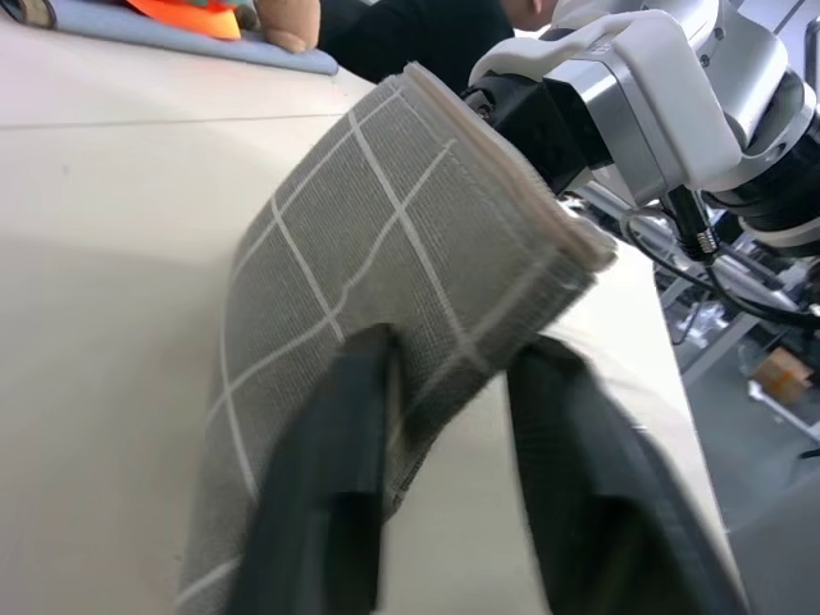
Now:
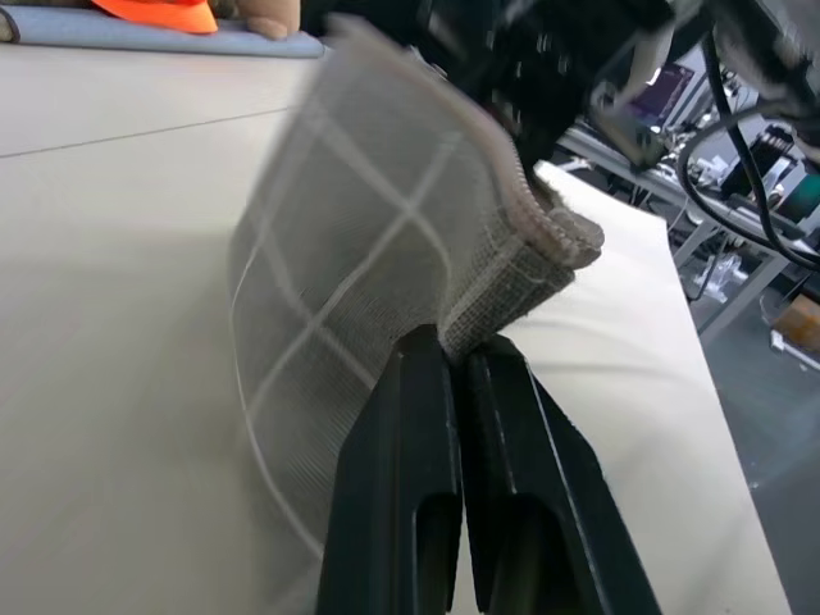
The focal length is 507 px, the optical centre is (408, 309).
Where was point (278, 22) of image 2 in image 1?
[298, 37]
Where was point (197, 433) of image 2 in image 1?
[204, 388]
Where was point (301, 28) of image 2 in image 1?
[319, 46]
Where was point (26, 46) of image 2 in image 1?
[62, 33]
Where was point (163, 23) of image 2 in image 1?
[190, 26]
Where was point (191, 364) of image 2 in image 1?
[201, 328]
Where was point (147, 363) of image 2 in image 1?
[161, 323]
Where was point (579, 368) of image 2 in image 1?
hidden
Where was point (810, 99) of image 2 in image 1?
moved
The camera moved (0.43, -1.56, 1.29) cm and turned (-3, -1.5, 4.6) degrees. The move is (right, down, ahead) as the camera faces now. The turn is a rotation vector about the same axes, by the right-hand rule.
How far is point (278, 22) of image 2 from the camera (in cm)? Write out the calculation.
Same point in image 1: (298, 37)
Lens distortion: small
With the camera's turn undone = (298, 37) rotated by (3, 1.5, -4.6) degrees = (286, 13)
Disparity in y = 13 - 22 = -9 px, too small to triangulate
Estimated depth ≈ 51.7 cm
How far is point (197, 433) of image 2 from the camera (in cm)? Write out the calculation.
Same point in image 1: (204, 388)
Lens distortion: small
With the camera's turn undone = (204, 388) rotated by (3, 1.5, -4.6) degrees = (226, 376)
Disparity in y = 376 - 433 = -57 px
Pixels from centre = 376 - 309 = 67 px
Depth = (focal length × move down - pixels from centre × move ahead) / disparity = (507 × (-1.56) - 67 × 1.29) / (-57) = (-790.92 - 86.43) / (-57) = -877.35 / (-57) = 15.4 cm
